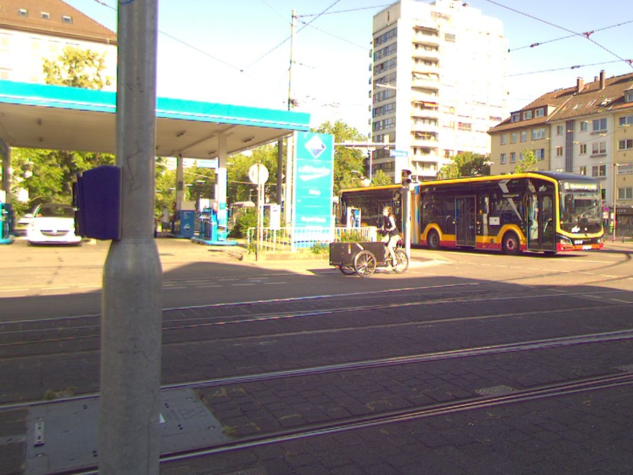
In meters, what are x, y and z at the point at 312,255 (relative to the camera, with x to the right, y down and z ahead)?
(-0.08, 0.52, 19.00)

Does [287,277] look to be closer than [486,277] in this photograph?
No

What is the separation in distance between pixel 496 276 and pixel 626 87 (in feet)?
214

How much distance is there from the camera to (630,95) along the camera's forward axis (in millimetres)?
65973

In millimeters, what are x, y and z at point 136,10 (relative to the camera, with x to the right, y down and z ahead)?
(-493, -607, 1732)

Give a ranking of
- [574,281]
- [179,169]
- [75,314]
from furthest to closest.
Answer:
[179,169] → [574,281] → [75,314]

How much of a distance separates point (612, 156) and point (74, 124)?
61.4 metres

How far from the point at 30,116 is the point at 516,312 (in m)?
22.4

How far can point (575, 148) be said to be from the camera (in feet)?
241

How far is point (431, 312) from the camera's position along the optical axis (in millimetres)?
8231

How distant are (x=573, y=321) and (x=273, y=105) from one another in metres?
18.1

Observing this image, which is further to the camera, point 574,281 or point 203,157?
point 203,157

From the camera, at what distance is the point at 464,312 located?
8.25m

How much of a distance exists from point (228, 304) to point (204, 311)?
629 mm

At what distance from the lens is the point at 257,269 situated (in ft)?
50.8

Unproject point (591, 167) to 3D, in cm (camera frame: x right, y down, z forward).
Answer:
(3465, -849, 7217)

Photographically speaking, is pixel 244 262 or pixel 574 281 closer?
pixel 574 281

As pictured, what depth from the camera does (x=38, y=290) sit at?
11457mm

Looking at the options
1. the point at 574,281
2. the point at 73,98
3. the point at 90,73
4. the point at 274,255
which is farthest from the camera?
the point at 90,73

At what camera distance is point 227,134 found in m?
28.8

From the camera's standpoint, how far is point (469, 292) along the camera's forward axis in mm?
10458

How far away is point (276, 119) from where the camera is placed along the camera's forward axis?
78.1ft

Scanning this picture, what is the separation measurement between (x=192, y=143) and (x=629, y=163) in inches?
2125
